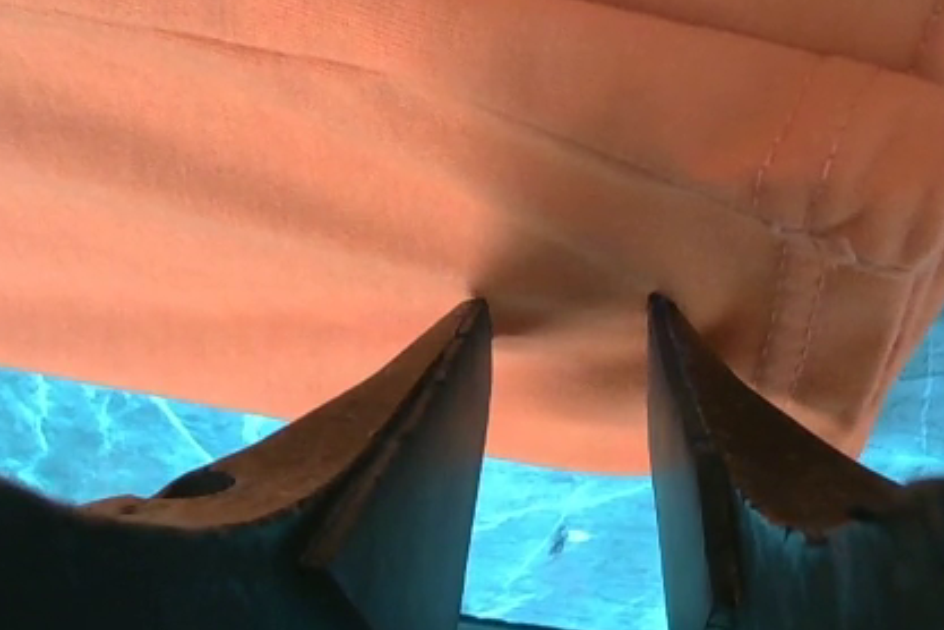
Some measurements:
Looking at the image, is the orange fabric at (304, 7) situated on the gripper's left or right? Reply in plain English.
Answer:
For alignment with the orange fabric at (304, 7), the direction of travel is left.
